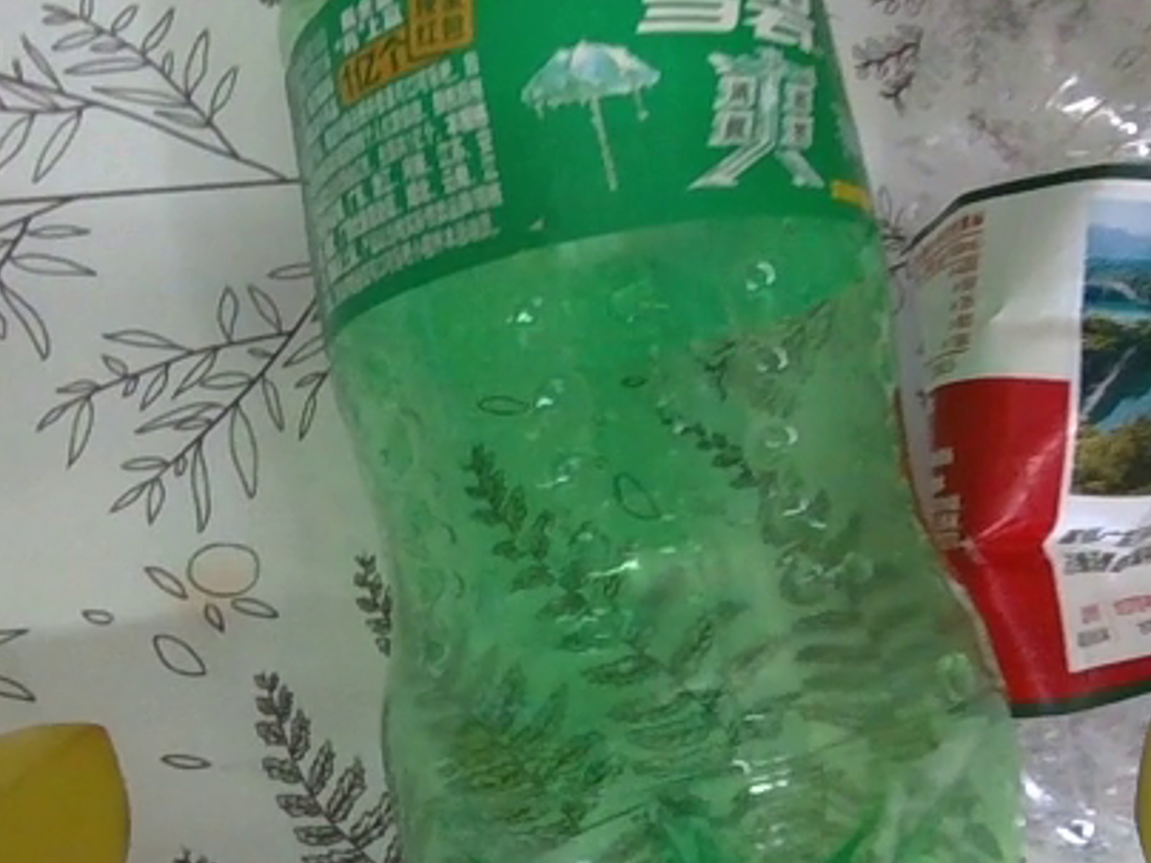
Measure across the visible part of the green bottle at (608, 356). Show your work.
Actual size ≈ 5.4 cm
Endpoints: (341, 396), (887, 316)
Size in pixels = √((887 - 341)² + (396 - 316)²) = 552 px
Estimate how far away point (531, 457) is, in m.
0.097
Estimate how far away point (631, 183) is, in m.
0.096
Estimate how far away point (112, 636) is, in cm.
12.8
